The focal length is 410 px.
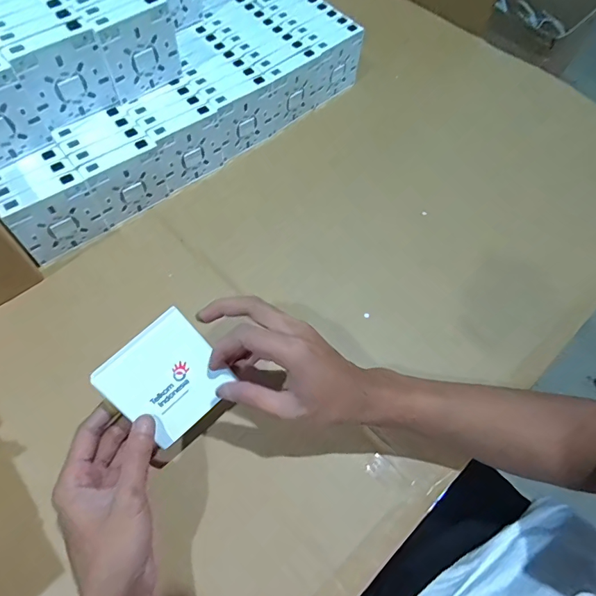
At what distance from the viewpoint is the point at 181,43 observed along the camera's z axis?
53.5cm

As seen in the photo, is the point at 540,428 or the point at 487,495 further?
the point at 487,495

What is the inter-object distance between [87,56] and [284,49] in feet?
0.82

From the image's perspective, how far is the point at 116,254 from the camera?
1.574 feet

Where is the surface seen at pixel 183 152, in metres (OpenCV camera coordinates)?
(-0.140, -0.177, 0.493)

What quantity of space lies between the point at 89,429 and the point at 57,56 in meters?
0.36

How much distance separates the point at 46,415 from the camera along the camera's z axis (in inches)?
15.39

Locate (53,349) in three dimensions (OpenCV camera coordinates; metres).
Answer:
(-0.255, 0.054, 0.421)

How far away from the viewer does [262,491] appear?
0.38 meters

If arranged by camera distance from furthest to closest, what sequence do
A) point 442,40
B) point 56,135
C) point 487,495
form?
point 442,40, point 487,495, point 56,135

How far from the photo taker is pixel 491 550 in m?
0.42

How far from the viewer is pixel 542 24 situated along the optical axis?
47.66 inches

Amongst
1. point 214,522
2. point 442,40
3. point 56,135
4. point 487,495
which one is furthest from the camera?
point 442,40

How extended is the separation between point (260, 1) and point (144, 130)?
0.30m

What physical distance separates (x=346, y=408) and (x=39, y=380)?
0.31 m

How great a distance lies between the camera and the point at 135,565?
0.943 ft

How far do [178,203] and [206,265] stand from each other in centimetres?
10.1

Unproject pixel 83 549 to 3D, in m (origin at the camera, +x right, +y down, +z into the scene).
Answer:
(-0.148, 0.173, 0.280)

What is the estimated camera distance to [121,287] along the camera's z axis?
18.18 inches

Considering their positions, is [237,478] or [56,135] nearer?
[237,478]

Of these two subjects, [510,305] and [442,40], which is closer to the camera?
[510,305]

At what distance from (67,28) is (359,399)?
1.458ft

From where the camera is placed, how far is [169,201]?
0.52 metres
